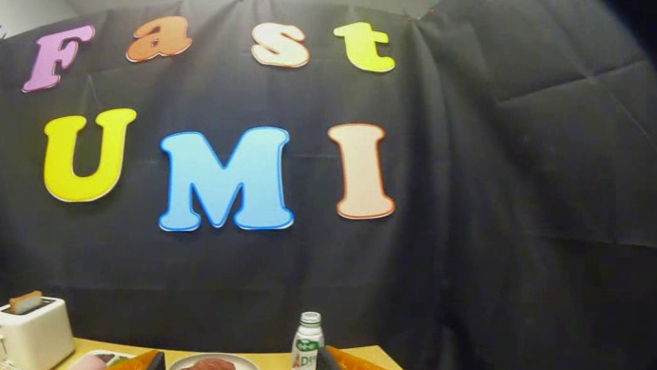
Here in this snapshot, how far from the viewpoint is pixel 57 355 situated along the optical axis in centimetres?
39.0

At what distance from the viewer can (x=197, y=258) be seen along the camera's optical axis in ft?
2.347

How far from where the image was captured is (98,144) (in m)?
0.700

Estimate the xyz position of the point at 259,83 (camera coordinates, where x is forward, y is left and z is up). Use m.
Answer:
(0.858, 0.183, 0.347)

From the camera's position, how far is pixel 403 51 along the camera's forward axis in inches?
39.46

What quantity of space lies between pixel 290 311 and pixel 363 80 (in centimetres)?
80.9

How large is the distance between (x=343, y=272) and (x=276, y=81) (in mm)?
648

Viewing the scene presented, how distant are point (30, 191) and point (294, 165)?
31.29 inches

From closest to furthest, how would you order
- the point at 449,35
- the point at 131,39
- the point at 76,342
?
1. the point at 76,342
2. the point at 131,39
3. the point at 449,35

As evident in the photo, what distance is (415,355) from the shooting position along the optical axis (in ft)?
2.702

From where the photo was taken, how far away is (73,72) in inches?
28.11

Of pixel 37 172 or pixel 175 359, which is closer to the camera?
pixel 175 359

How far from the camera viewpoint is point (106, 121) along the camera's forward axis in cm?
71.9

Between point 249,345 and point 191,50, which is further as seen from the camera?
point 191,50

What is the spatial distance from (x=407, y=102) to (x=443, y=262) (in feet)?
1.844

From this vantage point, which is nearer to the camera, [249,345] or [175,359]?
[175,359]

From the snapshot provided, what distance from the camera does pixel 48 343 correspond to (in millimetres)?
373

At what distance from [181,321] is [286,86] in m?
0.812

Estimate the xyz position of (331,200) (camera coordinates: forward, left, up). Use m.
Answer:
(0.839, -0.009, -0.046)

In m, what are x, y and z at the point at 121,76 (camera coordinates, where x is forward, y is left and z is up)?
(0.757, 0.597, 0.420)

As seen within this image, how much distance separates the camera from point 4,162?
1.924 feet

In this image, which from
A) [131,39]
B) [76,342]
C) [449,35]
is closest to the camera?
[76,342]

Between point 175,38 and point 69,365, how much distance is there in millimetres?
1126
